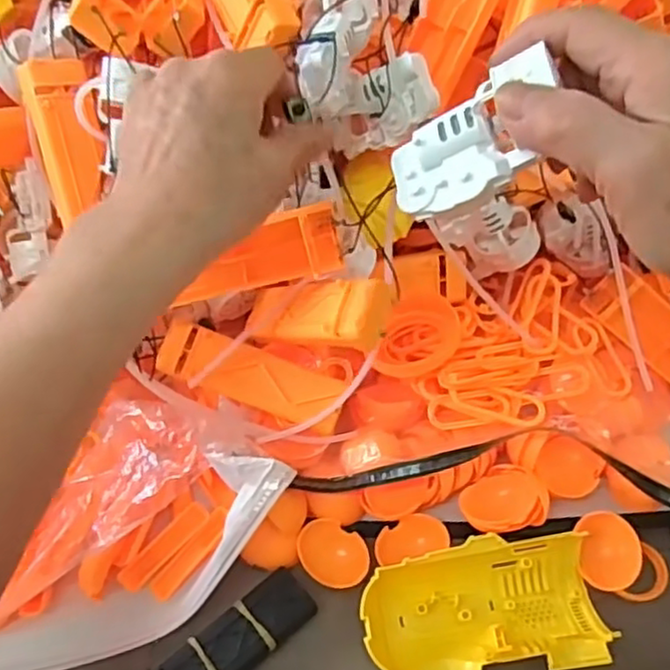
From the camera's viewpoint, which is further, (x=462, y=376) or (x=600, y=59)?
(x=462, y=376)

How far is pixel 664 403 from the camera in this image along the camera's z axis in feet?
1.368

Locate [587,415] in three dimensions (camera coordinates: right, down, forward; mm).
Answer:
(146, 48, 403)

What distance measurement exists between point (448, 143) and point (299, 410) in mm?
171

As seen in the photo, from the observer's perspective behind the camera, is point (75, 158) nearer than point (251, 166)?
No

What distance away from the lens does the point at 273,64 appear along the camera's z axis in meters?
0.306

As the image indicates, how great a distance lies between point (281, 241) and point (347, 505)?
0.156m

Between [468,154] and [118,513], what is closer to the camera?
[468,154]

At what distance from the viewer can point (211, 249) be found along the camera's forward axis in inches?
10.87

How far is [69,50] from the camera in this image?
0.398m

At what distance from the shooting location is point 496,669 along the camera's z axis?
35.2 cm

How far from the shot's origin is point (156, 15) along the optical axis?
37.9cm

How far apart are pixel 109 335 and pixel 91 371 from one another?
0.049ft

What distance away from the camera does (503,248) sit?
0.423 metres

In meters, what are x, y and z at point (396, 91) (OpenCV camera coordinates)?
(0.030, -0.120, 0.365)

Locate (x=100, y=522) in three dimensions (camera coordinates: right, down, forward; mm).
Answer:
(-125, 100, 352)

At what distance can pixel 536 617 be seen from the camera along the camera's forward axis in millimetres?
376

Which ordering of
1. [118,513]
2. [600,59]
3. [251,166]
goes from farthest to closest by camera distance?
[118,513]
[251,166]
[600,59]

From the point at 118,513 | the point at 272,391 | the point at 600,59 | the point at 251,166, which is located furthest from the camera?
the point at 272,391

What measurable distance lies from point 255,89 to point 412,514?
243 millimetres

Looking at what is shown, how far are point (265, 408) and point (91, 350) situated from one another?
0.512 feet

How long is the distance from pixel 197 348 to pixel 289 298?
6.0 cm

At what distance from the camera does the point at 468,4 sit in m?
0.379
